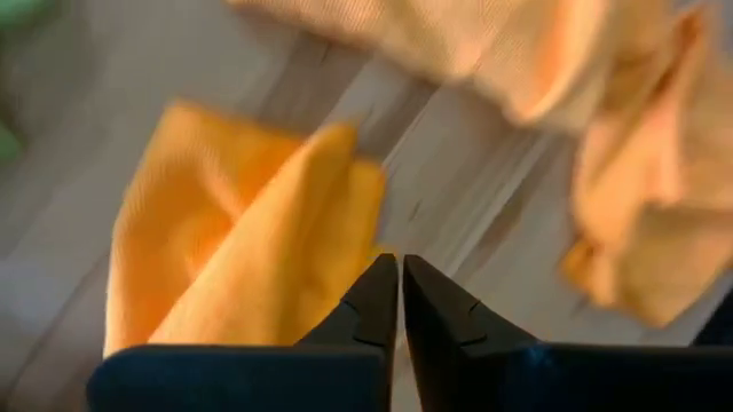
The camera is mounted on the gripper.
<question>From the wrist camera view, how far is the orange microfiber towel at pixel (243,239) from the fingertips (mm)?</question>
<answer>Approximately 92 millimeters</answer>
